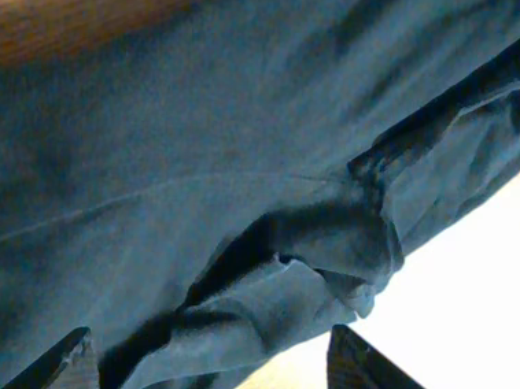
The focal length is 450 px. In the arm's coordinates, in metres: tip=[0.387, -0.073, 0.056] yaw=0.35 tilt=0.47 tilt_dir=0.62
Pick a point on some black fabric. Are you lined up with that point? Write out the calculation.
Black fabric: pixel (173, 192)
Going straight down, the gripper lands at: (132, 241)
Gap right in the image ~ 0.016 m
Gap up in the image ~ 0.014 m
Image right, in the arm's axes = (cos(yaw), sin(yaw)) = (cos(0.35), sin(0.35)) = (0.939, 0.343)
Image up, in the arm's axes = (-sin(yaw), cos(yaw)) = (-0.343, 0.939)
Move = gap right * image right + gap up * image up = 0.016 * (0.939, 0.343) + 0.014 * (-0.343, 0.939) = (0.010, 0.019) m
New position = tip + move = (0.387, -0.073) + (0.010, 0.019) = (0.397, -0.054) m
Length of the move = sqrt(0.010**2 + 0.019**2) = 0.021 m
Lined up (within 0.02 m)? 0.021 >= 0.02, so no
